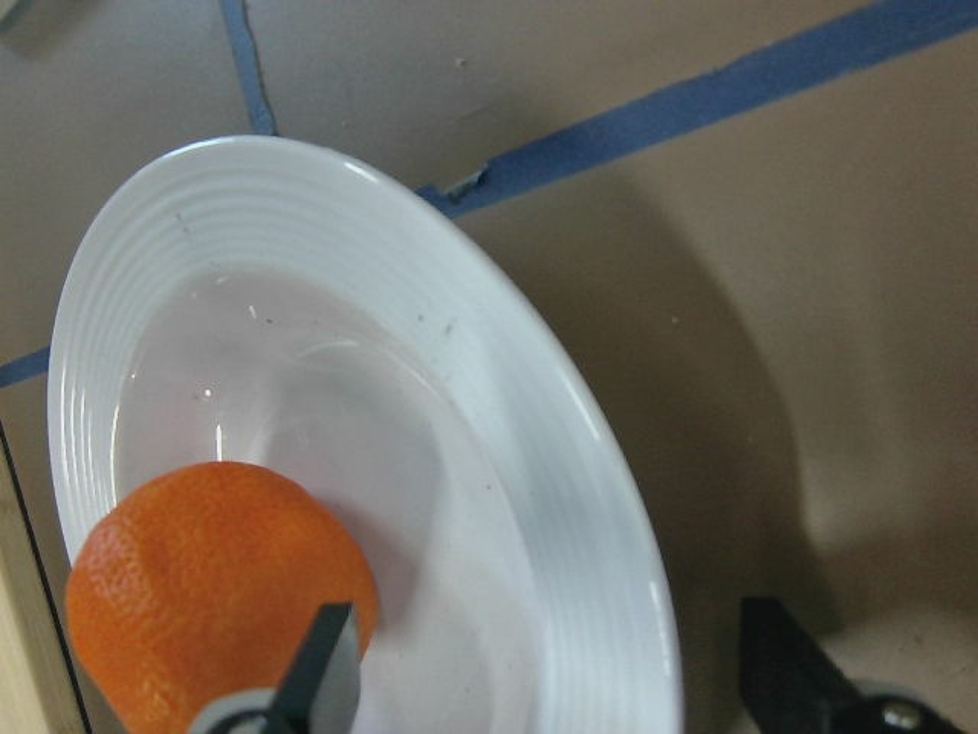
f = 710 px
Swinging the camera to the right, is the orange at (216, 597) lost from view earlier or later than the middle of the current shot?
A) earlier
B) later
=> A
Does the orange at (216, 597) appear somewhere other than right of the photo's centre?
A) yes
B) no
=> A
